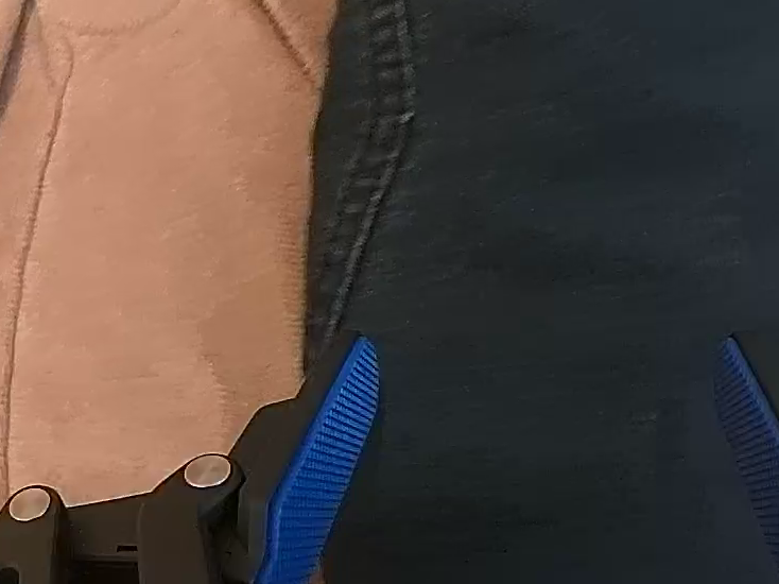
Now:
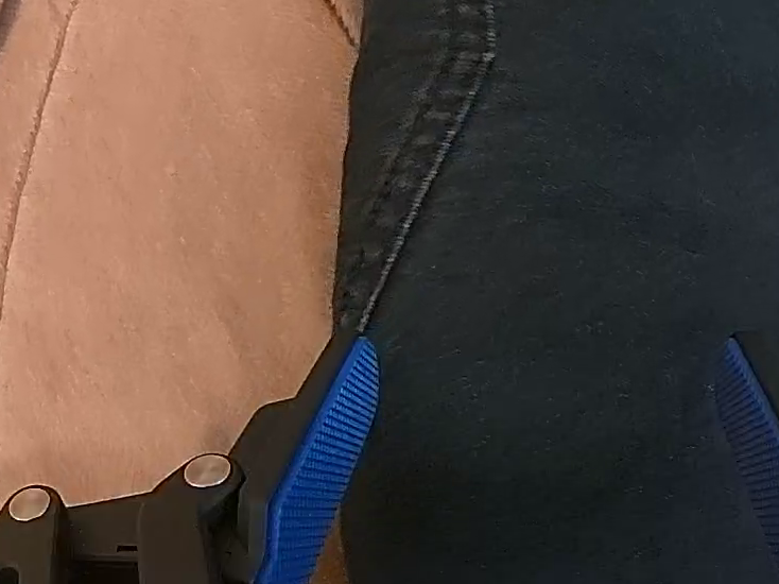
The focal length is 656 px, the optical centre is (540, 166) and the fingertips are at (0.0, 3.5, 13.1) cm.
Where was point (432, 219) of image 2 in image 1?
[367, 281]
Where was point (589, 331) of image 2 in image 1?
[554, 348]
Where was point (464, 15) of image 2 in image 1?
[385, 80]
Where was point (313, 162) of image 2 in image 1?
[288, 220]
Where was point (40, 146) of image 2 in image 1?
[43, 212]
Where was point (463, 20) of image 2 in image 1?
[384, 85]
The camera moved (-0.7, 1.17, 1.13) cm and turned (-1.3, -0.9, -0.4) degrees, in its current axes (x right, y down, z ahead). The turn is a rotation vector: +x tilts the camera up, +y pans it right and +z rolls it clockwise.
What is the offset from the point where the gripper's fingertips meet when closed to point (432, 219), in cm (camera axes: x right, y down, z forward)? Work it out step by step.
Match in image 1: (367, 281)
Lens distortion: too large to triangulate
Estimated depth ≈ 13.1 cm
Right of the camera = (x - centre x) · depth / focal length = (432 - 540) · 13.1 / 656 = -2.2 cm
Down from the camera = (y - centre y) · depth / focal length = (219 - 166) · 13.1 / 656 = 1.1 cm
From the fingertips = (right, down, depth) - fingertips = (-2.2, 1.1, 13.1) - (0.0, 3.5, 13.1) = (-2.2, -2.4, 0.0) cm
Is that point where the fingertips would close? no
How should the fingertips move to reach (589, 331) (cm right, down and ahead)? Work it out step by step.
Match in image 1: (554, 348)
Lens distortion: too large to triangulate
Estimated depth ≈ 13.0 cm
Right of the camera = (x - centre x) · depth / focal length = (589 - 540) · 13.0 / 656 = 1.0 cm
Down from the camera = (y - centre y) · depth / focal length = (331 - 166) · 13.0 / 656 = 3.3 cm
From the fingertips = (right, down, depth) - fingertips = (1.0, 3.3, 13.0) - (0.0, 3.5, 13.1) = (1.0, -0.2, -0.1) cm
Is that point where the fingertips would close? yes
